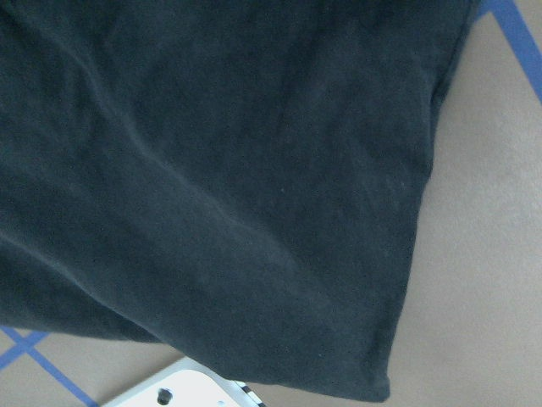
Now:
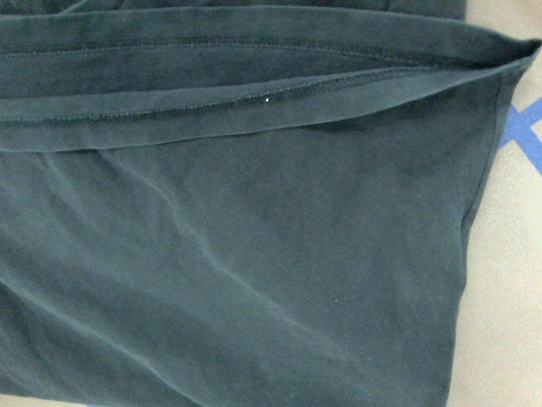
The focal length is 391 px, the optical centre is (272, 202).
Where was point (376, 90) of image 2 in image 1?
out of view
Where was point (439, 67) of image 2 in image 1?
out of view
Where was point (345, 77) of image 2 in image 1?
out of view
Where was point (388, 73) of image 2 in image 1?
out of view
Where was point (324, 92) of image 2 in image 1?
out of view
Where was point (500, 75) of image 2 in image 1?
out of view
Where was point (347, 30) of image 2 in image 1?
out of view
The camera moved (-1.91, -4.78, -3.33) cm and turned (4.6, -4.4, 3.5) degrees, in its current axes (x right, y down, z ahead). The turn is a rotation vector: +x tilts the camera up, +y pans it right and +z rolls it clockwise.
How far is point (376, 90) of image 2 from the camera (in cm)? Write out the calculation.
Match in image 1: out of view, so can't triangulate
Estimated depth ≈ 21.6 cm
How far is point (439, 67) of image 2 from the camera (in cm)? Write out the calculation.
Match in image 1: out of view, so can't triangulate
Estimated depth ≈ 21.0 cm
